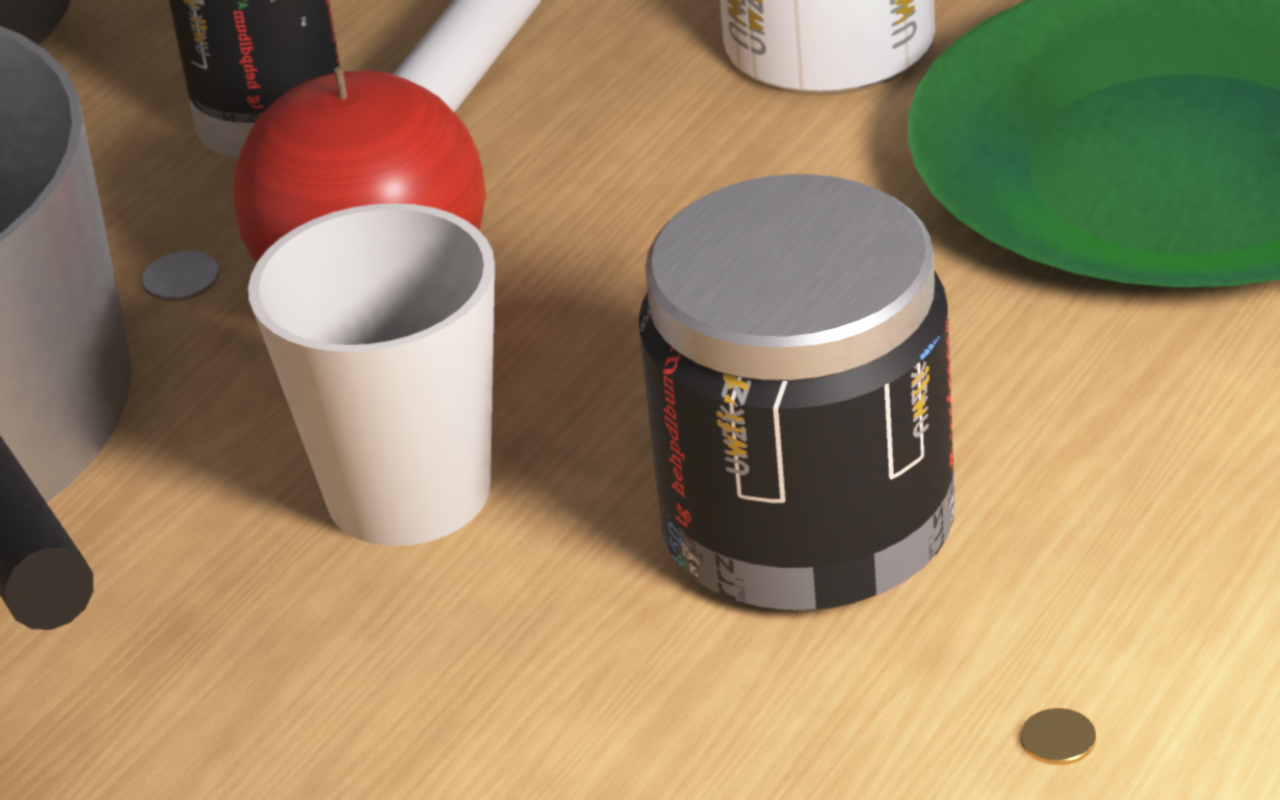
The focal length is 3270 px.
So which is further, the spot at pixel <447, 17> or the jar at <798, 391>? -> The spot at pixel <447, 17>
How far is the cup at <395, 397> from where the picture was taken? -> 0.914 m
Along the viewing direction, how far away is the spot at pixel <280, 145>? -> 1.008 m
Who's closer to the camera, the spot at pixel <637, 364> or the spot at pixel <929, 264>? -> The spot at pixel <929, 264>
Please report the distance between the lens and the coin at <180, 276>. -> 1.070 m
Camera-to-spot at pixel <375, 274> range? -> 0.963 m
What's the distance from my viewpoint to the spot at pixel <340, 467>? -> 0.939 m
